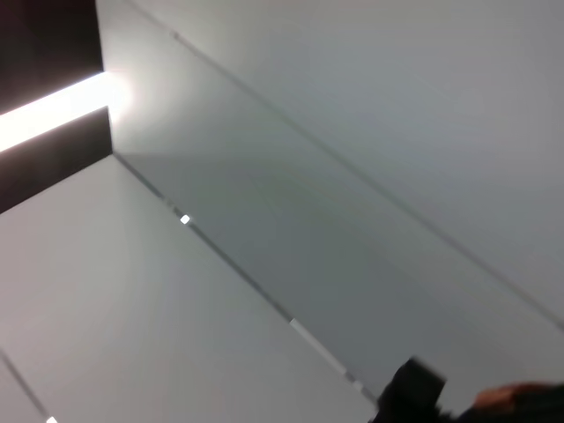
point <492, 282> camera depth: 63.1 centimeters.
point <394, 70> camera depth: 57.6 centimeters.
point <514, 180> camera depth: 54.3 centimeters.
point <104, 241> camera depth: 107.9 centimeters.
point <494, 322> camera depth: 66.0 centimeters.
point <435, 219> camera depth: 64.4 centimeters.
